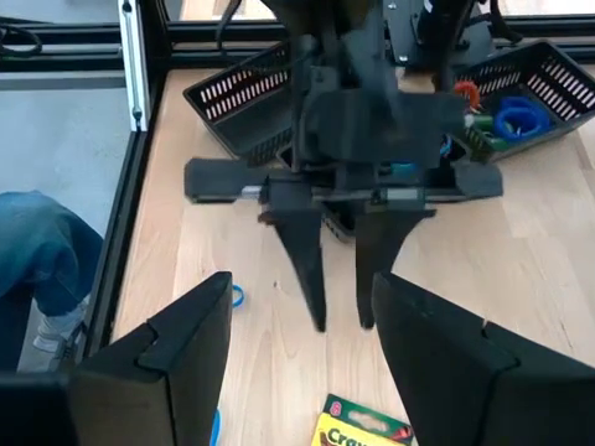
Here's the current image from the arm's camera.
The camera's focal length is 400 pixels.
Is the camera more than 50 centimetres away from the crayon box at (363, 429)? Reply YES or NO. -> NO
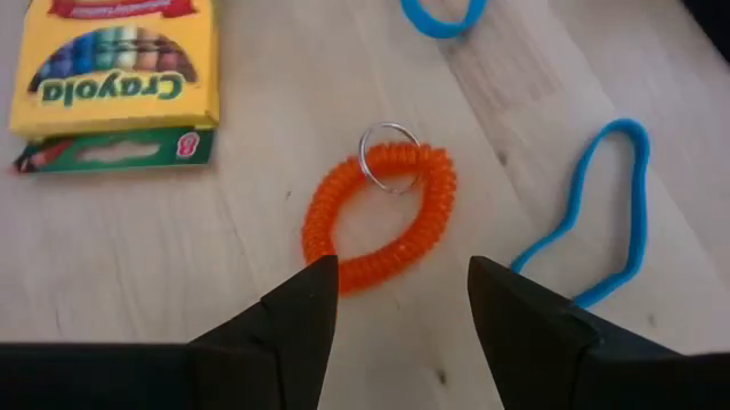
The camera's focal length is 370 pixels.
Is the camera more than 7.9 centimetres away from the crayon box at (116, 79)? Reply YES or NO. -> YES
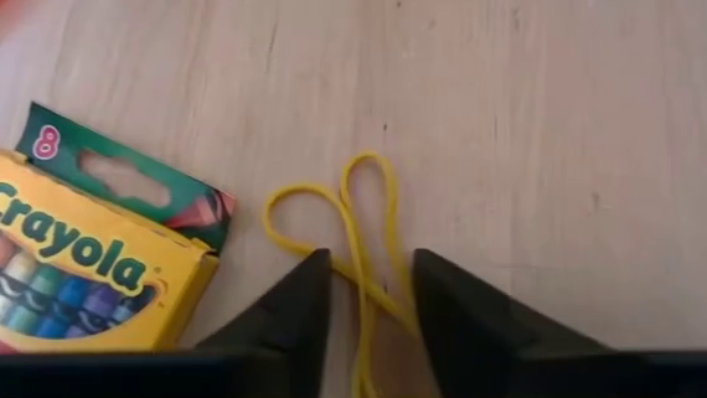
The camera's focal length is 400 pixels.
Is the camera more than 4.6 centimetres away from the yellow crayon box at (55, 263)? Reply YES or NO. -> YES
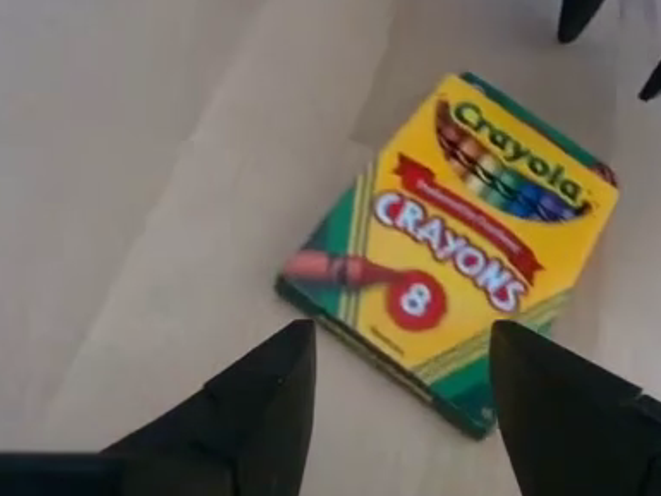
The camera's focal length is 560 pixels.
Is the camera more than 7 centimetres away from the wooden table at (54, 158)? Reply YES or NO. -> YES
